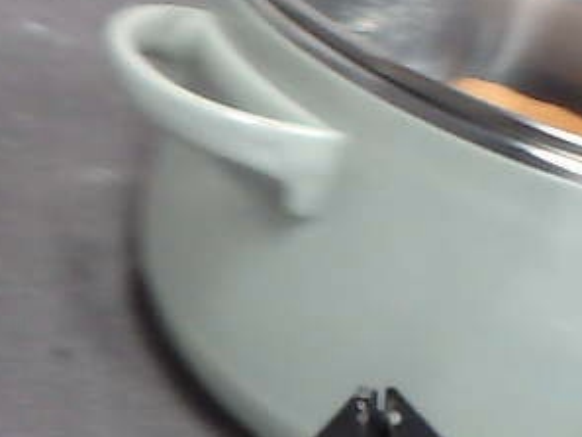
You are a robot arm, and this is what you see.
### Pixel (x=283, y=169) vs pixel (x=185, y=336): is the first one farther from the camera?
No

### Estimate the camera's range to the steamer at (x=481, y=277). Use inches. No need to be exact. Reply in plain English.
Looks like 8 in.

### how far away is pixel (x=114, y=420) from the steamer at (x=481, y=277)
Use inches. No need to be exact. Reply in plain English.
Just about 5 in.

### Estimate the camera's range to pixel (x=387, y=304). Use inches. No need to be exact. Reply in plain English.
Somewhere near 9 in.

